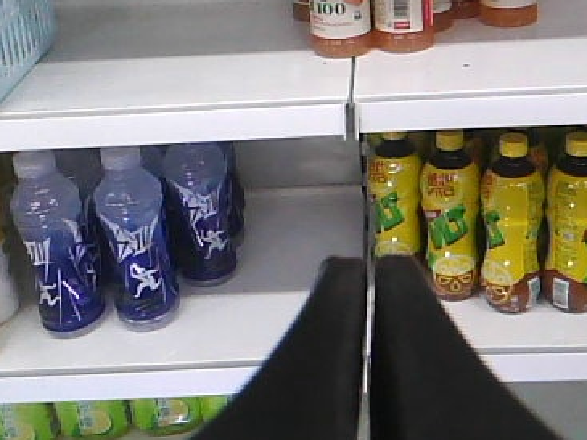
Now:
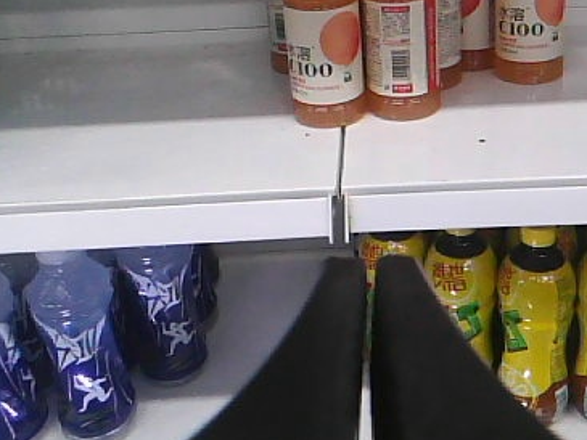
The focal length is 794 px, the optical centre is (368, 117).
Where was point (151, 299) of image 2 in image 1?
[193, 209]
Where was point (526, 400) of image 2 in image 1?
[504, 289]
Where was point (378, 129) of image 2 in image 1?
[383, 59]
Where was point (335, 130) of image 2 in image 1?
[347, 60]
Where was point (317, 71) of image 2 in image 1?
[333, 10]
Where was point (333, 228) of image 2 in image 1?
[346, 130]
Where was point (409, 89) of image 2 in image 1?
[407, 25]
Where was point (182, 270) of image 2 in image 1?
[218, 186]
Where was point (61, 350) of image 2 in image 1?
[121, 244]
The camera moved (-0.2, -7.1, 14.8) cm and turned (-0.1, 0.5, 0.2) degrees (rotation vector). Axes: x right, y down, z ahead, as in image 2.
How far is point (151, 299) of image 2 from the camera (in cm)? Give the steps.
Same point in image 1: (193, 209)
Lens distortion: small
Without the rotation = (193, 209) rotated by (0.1, -0.5, -0.2) degrees = (186, 208)
Disparity in y = 208 - 299 = -91 px
Pixels from centre = 208 - 117 = 91 px
Depth = (focal length * move down - pixels from centre * move ahead) / disparity = (794 * (-7.1) - 91 * 14.8) / (-91) = (-5637.4 - 1346.8) / (-91) = -6984.2 / (-91) = 76.7 cm
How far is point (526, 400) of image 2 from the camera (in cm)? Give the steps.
Same point in image 1: (504, 289)
Lens distortion: small
Without the rotation = (504, 289) rotated by (0.1, -0.5, -0.2) degrees = (497, 287)
Disparity in y = 287 - 400 = -113 px
Pixels from centre = 287 - 117 = 170 px
Depth = (focal length * move down - pixels from centre * move ahead) / disparity = (794 * (-7.1) - 170 * 14.8) / (-113) = (-5637.4 - 2516) / (-113) = -8153.4 / (-113) = 72.2 cm
